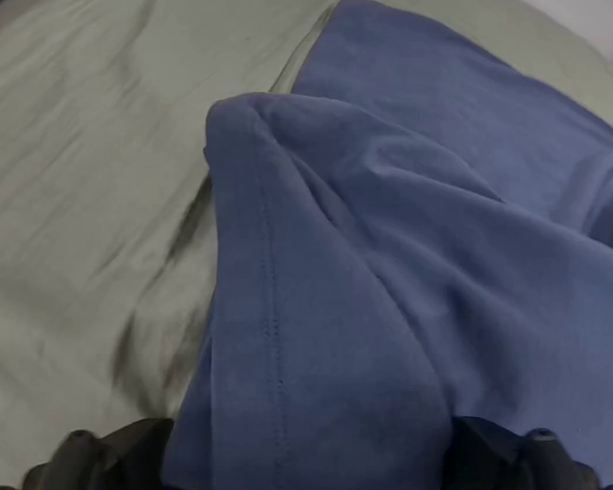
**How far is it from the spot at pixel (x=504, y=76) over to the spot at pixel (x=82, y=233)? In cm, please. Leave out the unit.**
30.3

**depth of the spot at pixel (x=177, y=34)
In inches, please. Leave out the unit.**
7.6

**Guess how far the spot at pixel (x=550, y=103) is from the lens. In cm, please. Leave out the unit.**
22.1

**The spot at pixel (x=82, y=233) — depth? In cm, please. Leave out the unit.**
11.3

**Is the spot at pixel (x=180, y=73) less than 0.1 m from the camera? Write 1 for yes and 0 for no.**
0

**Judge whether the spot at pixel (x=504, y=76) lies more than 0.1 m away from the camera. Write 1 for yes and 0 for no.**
1

